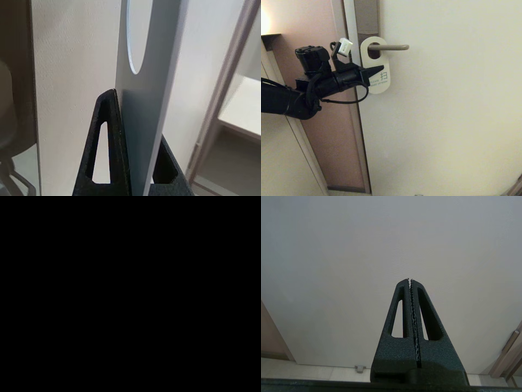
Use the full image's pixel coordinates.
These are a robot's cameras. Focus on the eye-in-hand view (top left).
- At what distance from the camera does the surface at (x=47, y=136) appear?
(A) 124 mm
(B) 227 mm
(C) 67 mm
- B
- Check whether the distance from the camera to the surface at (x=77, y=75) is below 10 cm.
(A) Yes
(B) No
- B
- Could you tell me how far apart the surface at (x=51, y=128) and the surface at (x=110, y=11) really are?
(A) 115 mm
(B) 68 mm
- A
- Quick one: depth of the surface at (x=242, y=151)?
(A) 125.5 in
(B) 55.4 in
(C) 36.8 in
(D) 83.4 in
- B
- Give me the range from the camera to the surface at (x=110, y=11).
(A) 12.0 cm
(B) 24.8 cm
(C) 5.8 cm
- B
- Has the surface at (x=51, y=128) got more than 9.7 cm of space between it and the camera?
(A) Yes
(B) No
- A
